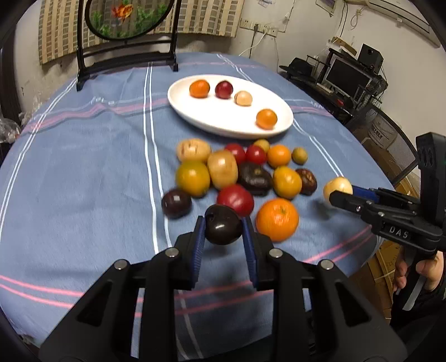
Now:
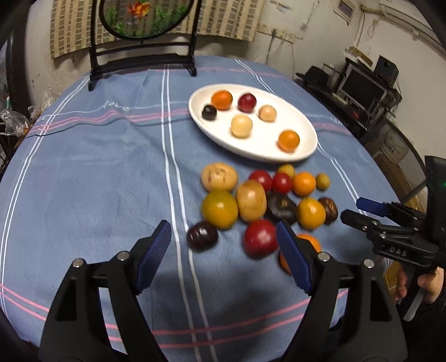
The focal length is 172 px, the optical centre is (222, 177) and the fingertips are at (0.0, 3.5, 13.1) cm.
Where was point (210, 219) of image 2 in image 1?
[183, 186]
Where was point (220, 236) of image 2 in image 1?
[194, 204]
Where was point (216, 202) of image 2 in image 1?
[188, 169]
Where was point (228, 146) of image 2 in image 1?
[204, 126]
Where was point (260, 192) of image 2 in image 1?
[229, 158]
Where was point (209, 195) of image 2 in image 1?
[182, 164]
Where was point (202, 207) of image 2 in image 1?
[176, 176]
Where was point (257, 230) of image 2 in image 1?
[228, 194]
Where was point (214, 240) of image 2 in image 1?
[186, 206]
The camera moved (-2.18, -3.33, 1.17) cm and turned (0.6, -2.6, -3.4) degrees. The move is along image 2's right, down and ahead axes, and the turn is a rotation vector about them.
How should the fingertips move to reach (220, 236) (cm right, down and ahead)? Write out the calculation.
Match in image 1: (194, 204)
Lens distortion: too large to triangulate
Depth ≈ 17.4 cm
Right of the camera ≈ -0.2 cm
Down from the camera ≈ 6.3 cm
Offset = (right, down, depth) − fingertips = (-0.2, 6.3, 17.4) − (0.0, 3.5, 13.1) = (-0.2, 2.8, 4.3) cm
Between the fingers? no
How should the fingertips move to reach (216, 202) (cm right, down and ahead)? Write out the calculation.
Match in image 1: (188, 169)
Lens distortion: small
With the camera's turn undone = (188, 169) rotated by (-0.6, 2.6, 3.4) degrees = (197, 169)
Parallax in y = 169 − 202 = -33 px
Pixels from centre = 169 − 177 = -8 px
Depth = (focal length × move down − pixels from centre × move ahead) ÷ parallax = (172 × (-3.33) − (-8) × 1.17) ÷ (-33) = (-572.76 − (-9.36)) ÷ (-33) = -563.4 ÷ (-33) = 17.1 cm
Right of the camera = (x − centre x) × depth ÷ focal length = (216 − 222) × 17.1 ÷ 172 = -0.6 cm
Down from the camera = (y − centre y) × depth ÷ focal length = (202 − 177) × 17.1 ÷ 172 = 2.5 cm
Offset = (right, down, depth) − fingertips = (-0.6, 2.5, 17.1) − (0.0, 3.5, 13.1) = (-0.6, -1.0, 4.0) cm
Between the fingers? no
